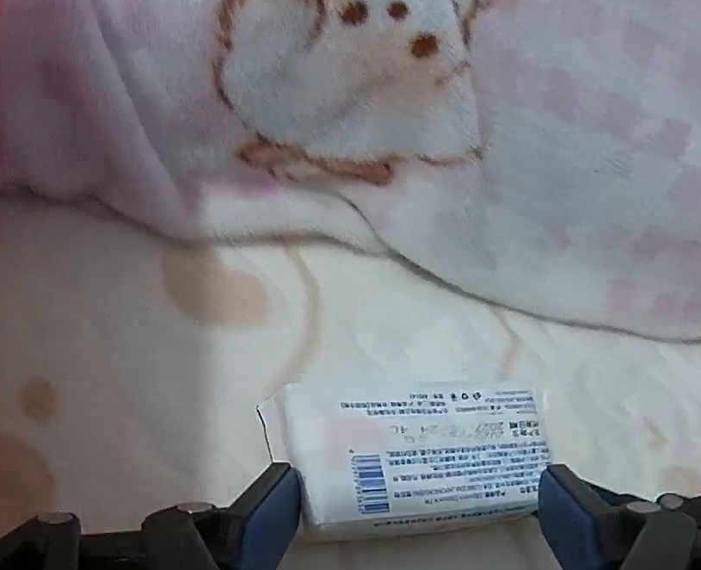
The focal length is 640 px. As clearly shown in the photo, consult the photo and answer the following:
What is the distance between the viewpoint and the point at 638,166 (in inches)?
8.61

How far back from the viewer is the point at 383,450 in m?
0.142

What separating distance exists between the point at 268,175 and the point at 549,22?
104mm

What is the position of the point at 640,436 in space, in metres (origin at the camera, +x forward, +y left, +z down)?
(0.237, -0.117, 0.060)

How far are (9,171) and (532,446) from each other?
16.9cm

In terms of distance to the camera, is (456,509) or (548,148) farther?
(548,148)

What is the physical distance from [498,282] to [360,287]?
0.175ft

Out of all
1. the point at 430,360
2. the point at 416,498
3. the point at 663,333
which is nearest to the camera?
the point at 416,498

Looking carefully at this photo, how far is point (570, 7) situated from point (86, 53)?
0.492 feet

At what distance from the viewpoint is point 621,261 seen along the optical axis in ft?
0.789

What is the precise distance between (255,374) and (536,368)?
0.353ft

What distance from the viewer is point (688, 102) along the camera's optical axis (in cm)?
21.1

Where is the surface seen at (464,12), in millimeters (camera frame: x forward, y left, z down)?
(183, -33, -84)

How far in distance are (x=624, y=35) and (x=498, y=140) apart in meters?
0.061

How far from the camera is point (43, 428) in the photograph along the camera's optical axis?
0.154m

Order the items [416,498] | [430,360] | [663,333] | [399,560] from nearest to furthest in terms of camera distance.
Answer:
[416,498] < [399,560] < [430,360] < [663,333]

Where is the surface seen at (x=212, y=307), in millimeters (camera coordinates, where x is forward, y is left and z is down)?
(195, 43, 7)

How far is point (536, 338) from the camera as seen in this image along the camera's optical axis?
241mm

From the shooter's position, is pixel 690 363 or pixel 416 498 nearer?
pixel 416 498

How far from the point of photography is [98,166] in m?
0.182

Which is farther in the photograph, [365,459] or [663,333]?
[663,333]

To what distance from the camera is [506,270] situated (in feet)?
0.763

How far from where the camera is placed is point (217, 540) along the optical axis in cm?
10.2
